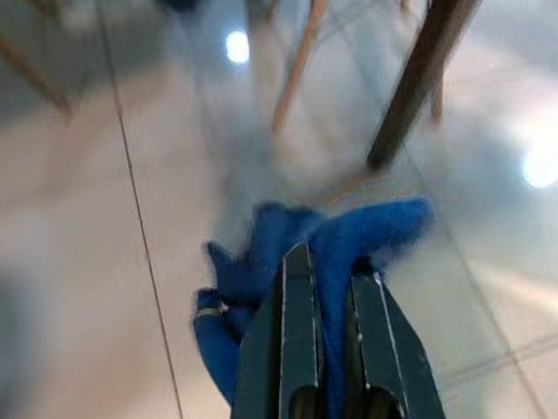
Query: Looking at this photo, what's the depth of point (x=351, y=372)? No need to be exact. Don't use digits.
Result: seven centimetres
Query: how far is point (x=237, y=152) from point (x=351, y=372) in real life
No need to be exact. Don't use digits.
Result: ninety-two centimetres
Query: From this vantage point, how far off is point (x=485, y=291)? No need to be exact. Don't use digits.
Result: eighty-four centimetres
